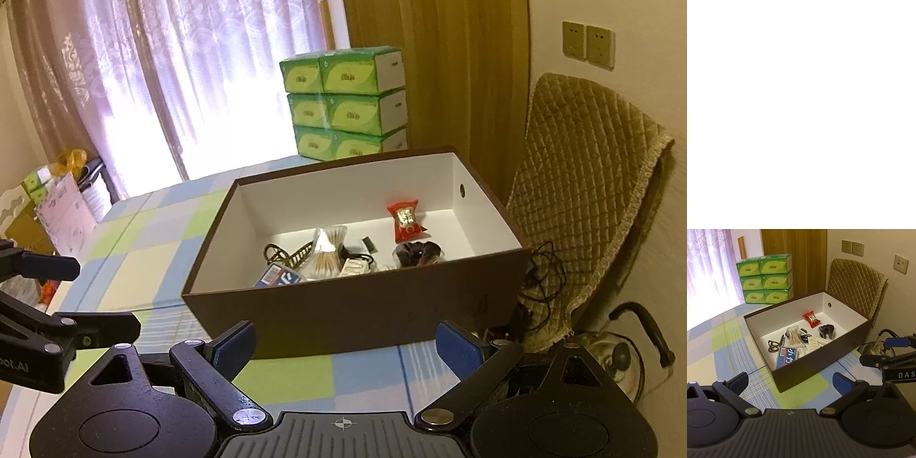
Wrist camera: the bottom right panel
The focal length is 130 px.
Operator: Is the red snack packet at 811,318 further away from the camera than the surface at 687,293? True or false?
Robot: False.
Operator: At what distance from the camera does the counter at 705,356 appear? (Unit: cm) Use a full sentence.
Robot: From the lens, the counter at 705,356 is about 42.1 centimetres away.
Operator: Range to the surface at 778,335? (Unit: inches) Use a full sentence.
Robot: The surface at 778,335 is at a depth of 19.6 inches.
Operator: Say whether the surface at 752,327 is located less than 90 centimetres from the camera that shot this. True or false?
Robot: True.
